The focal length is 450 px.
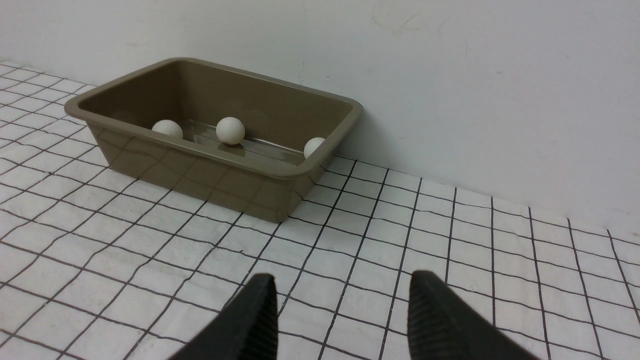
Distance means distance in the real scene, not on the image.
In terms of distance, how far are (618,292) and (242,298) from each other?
0.52 m

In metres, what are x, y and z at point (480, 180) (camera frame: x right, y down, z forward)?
(0.205, -0.011, 0.619)

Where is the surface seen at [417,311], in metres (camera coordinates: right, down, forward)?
(0.021, 0.030, 0.108)

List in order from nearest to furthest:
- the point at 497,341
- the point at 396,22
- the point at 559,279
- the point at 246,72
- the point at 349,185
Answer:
the point at 497,341
the point at 559,279
the point at 396,22
the point at 349,185
the point at 246,72

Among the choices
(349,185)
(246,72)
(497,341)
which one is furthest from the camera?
(246,72)

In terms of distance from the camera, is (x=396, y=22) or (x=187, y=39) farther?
(x=187, y=39)

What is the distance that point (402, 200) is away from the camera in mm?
593

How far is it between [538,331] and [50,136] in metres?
0.65

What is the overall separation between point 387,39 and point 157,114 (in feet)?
1.13

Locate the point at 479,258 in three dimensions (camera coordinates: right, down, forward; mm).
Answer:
(168, 79, 512)

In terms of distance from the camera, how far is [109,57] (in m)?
0.73

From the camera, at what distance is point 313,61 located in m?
0.62

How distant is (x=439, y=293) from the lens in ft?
0.33

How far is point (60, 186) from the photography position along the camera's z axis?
1.765 feet

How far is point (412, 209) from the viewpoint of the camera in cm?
58.0

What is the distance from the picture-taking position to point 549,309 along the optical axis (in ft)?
1.50

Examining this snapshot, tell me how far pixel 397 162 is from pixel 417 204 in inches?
3.36

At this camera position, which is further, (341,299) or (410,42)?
(410,42)

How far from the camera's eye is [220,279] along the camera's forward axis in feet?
1.45

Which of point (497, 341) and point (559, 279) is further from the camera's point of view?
point (559, 279)

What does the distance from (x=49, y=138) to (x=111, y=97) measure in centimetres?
12.5

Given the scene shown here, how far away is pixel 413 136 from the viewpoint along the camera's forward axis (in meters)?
0.62

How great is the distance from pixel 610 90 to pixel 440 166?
21.5cm
